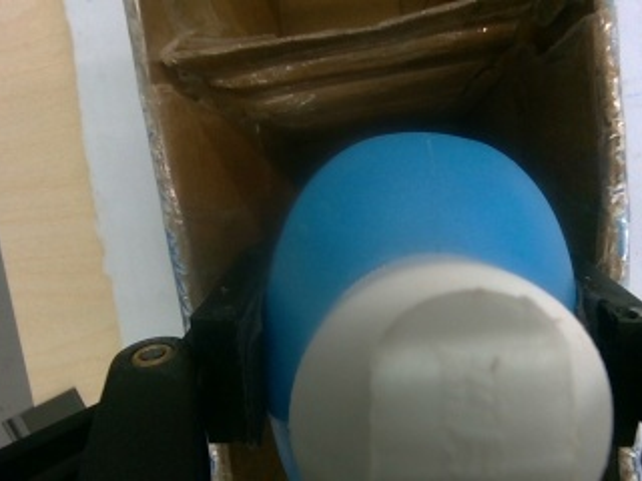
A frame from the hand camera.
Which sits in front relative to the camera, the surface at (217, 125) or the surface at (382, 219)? The surface at (382, 219).
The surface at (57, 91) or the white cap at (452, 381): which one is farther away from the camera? The surface at (57, 91).
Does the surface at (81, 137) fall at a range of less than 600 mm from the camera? Yes.
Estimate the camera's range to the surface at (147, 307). Approx. 294 mm.
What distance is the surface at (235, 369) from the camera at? Approx. 74 mm.
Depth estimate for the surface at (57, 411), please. Approx. 325 mm.
